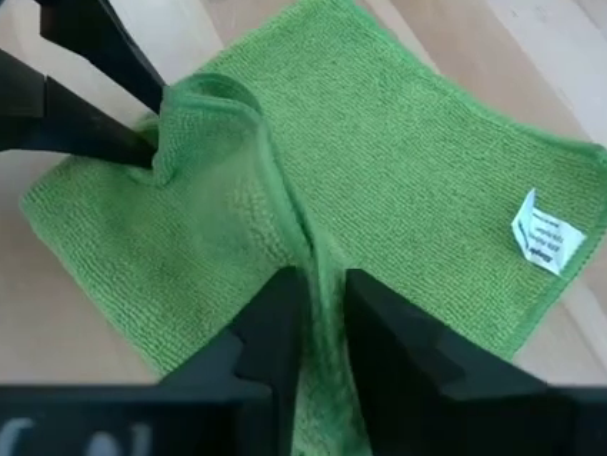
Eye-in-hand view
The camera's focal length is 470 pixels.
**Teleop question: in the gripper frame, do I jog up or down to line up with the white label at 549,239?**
down

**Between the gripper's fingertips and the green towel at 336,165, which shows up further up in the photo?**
the green towel at 336,165

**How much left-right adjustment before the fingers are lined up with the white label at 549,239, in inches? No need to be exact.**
right 4 inches

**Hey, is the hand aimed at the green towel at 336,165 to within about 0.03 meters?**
yes

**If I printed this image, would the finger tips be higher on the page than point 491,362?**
yes

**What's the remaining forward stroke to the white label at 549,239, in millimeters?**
approx. 87 millimeters

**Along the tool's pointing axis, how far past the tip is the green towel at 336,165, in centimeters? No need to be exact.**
approx. 11 centimeters

